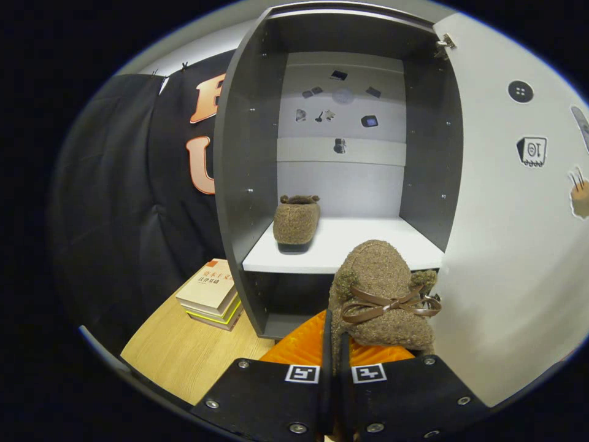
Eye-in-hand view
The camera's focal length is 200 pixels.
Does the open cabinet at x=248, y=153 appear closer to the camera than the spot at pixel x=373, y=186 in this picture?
yes

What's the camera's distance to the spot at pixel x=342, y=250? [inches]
12.7

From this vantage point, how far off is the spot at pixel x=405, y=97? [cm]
39.0

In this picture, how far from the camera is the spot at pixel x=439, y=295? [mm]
251

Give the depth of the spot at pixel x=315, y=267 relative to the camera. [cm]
28.3

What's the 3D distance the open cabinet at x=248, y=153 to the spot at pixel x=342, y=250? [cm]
24.4

